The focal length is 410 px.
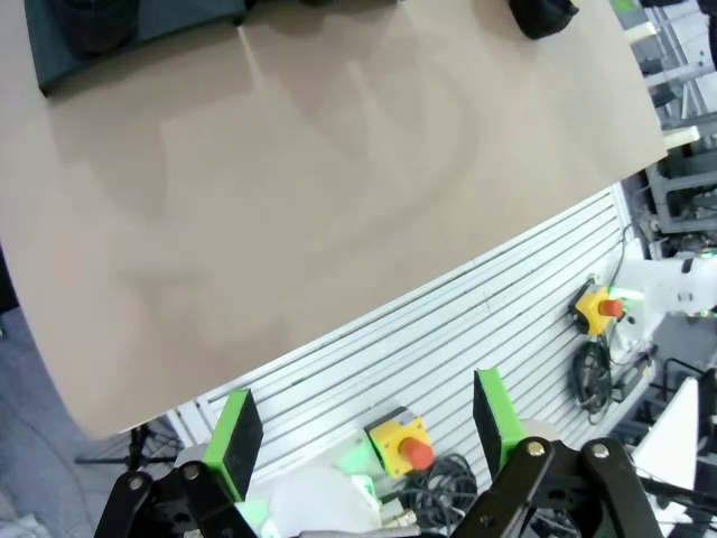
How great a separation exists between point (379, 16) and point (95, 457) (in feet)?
4.825

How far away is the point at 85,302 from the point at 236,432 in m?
0.311

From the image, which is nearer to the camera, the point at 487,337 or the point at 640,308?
the point at 487,337

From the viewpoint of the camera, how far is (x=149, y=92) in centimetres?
35.2

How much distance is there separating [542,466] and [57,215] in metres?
0.429

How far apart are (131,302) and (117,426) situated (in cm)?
13.0

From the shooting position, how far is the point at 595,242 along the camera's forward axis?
810 mm

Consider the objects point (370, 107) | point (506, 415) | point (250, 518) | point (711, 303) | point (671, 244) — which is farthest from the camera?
point (671, 244)

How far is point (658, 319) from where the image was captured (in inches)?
29.00

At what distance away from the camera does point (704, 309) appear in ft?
2.001

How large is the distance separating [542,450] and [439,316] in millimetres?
560

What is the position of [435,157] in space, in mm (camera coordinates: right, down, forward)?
(91, -146, 482)

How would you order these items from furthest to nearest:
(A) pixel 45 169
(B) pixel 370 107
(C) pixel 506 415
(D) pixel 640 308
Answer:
(D) pixel 640 308 → (B) pixel 370 107 → (A) pixel 45 169 → (C) pixel 506 415

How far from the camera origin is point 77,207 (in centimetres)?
32.9

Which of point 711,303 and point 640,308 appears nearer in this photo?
point 711,303

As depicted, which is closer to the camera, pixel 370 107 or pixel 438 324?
pixel 370 107

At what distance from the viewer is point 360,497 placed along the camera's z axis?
503 millimetres

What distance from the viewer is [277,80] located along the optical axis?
1.330 ft

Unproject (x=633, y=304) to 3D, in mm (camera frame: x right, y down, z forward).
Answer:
(601, 62, 759)

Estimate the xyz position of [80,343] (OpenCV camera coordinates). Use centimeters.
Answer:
(-27.5, 6.6, 33.0)

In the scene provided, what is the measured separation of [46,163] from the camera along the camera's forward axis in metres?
0.312

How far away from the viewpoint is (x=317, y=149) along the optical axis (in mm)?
425

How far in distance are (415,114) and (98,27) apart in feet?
1.201
